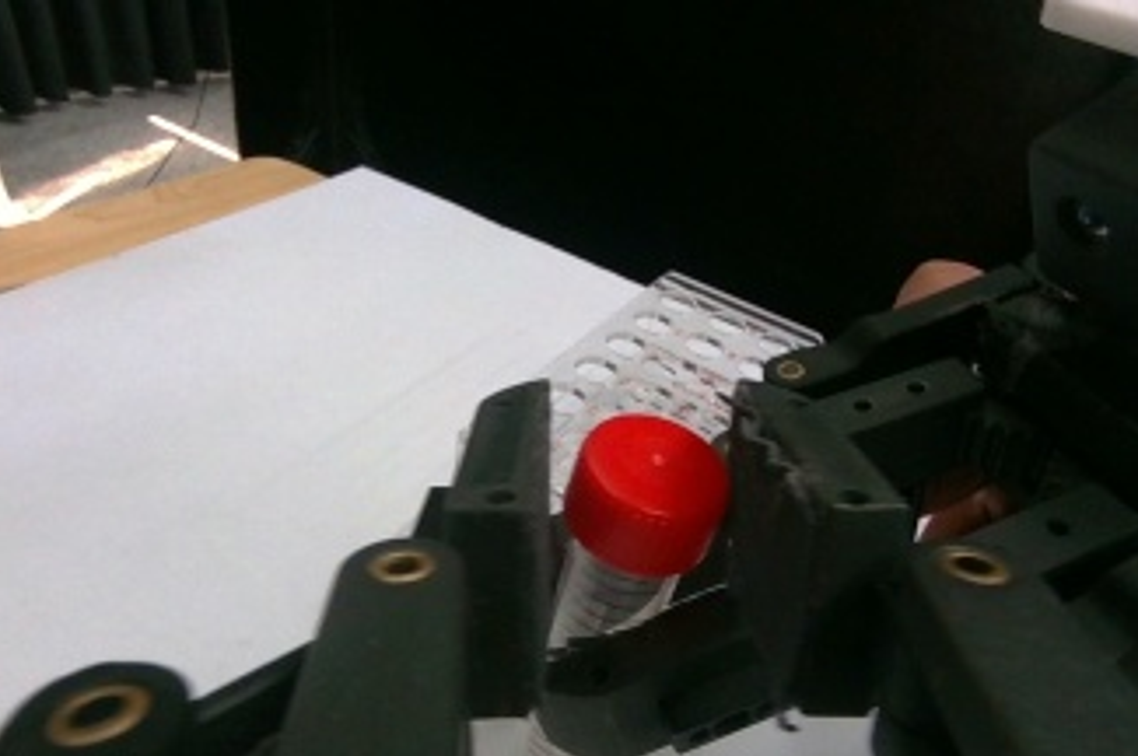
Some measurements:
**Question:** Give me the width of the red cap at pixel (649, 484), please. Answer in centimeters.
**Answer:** 2.1cm

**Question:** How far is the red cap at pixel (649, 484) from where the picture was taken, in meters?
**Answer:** 0.104m

